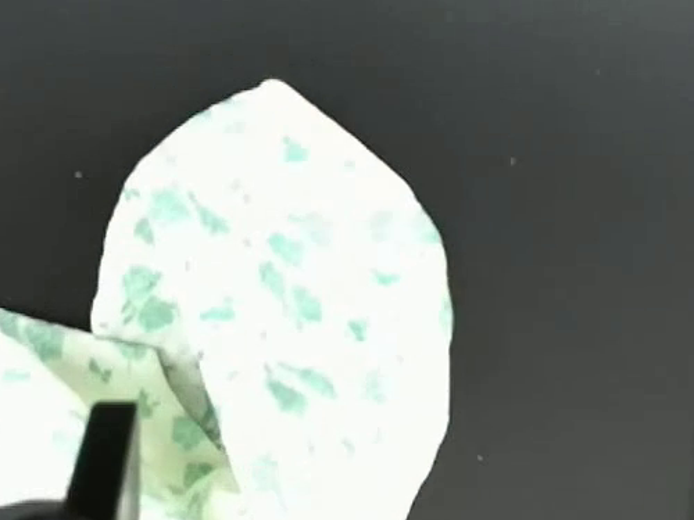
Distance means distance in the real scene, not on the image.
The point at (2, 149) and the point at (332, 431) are 143 millimeters apart.
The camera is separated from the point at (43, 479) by 362 millimeters.
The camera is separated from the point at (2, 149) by 328 millimeters.
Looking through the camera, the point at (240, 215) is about 320 millimeters away.
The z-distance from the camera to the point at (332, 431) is 298 millimeters.
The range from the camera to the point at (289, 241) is 327 millimeters.
